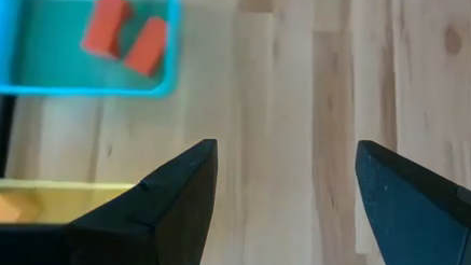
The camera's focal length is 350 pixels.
left/right shift for the orange block at (11, 207) (mm; count left as positive): 243
the orange block at (11, 207) vert. offset from the gripper's centerline, wrist cam (mm; positive means up): -151
